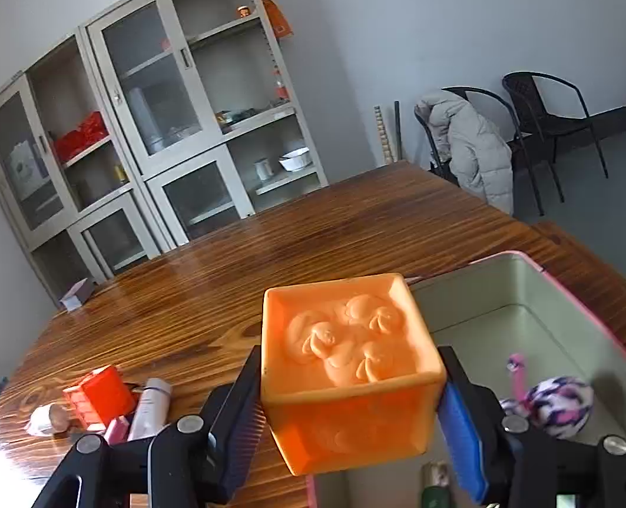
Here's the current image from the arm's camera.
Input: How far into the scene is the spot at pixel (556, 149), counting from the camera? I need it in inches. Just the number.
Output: 86.0
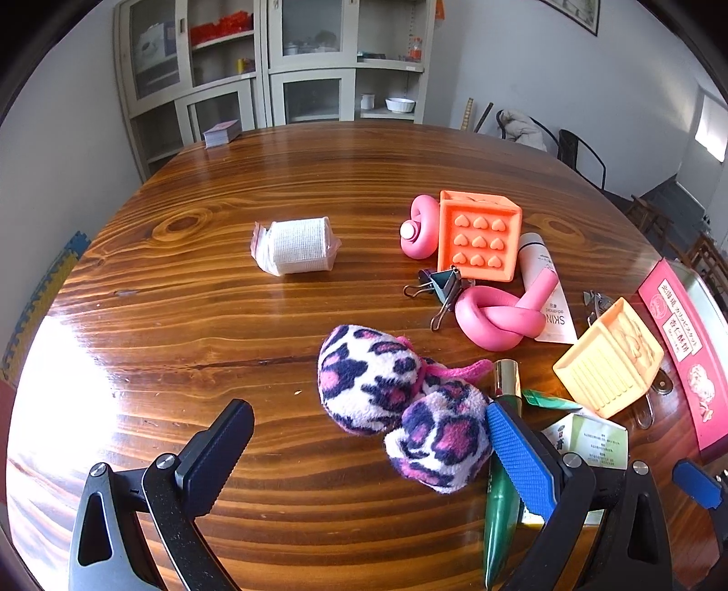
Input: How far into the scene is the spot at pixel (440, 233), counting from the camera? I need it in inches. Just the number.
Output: 6.7
